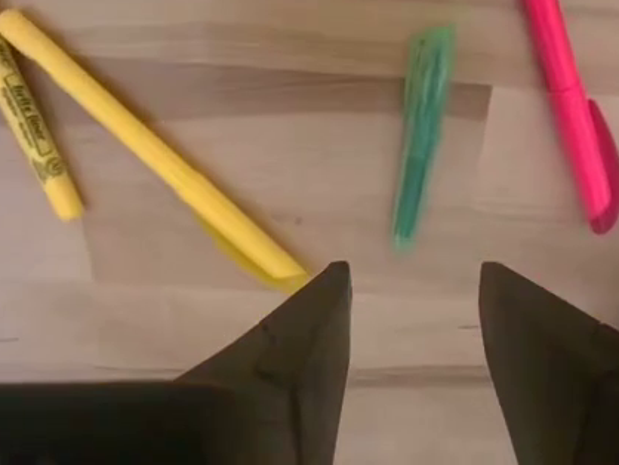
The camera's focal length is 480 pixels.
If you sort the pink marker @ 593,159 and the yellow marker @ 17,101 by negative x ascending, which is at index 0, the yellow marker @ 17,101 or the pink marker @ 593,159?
the pink marker
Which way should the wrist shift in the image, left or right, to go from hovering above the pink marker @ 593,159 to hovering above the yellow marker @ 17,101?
left
